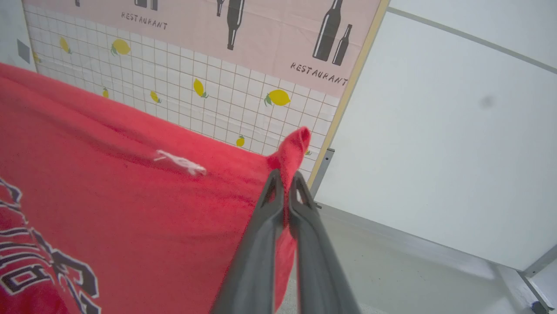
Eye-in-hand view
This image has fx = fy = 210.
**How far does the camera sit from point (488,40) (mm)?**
608 millimeters

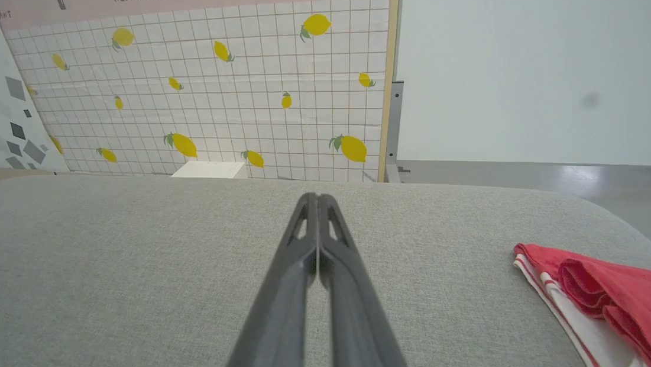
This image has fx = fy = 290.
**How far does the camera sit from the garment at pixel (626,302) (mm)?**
206 millimeters

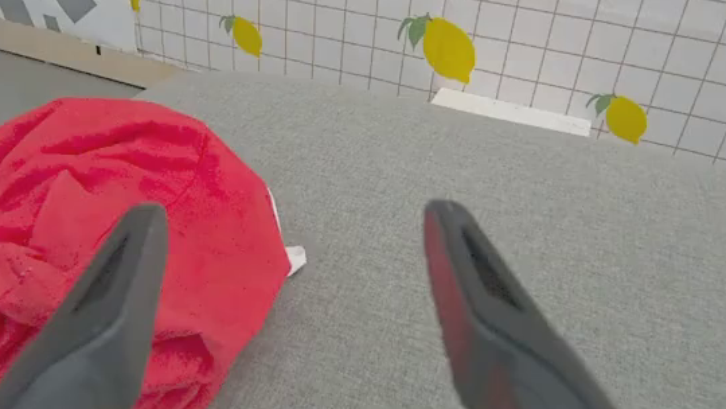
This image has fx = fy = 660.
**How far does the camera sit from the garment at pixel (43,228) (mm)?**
237 millimeters

